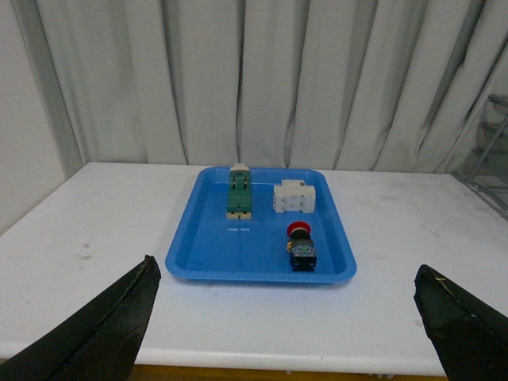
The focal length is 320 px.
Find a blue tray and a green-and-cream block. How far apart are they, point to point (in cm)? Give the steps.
Blue tray: pixel (207, 239), depth ≈ 52.2 cm
Green-and-cream block: pixel (239, 194), depth ≈ 58.9 cm
Gap across the image ≈ 8.8 cm
Depth gap = 58.9 - 52.2 = 6.7 cm
Total distance = √(gap across the image² + depth gap²) = √(8.8² + 6.7²) = 11.1 cm
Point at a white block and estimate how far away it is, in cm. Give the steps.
Location: (294, 198)
Opposite edges: (274, 195), (315, 196)
Apparent size = √((315 - 274)² + (196 - 195)²) = 41 px
Physical size ≈ 7.6 cm
Depth = focal length · physical size / apparent size = 320 · 7.6 / 41 = 59.3 cm
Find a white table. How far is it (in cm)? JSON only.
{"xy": [96, 239], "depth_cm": 52.0}
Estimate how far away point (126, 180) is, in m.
0.692
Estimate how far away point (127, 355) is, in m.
0.082
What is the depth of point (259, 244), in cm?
51.2
